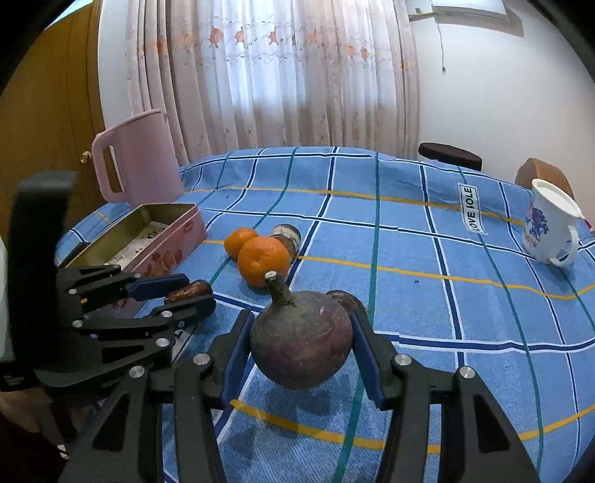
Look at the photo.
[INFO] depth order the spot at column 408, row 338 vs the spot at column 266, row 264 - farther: spot at column 266, row 264
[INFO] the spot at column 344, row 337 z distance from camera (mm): 93
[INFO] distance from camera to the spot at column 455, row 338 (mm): 140
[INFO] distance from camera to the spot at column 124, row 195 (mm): 375
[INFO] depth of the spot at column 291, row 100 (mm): 1106
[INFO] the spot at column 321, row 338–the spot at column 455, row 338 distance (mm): 128
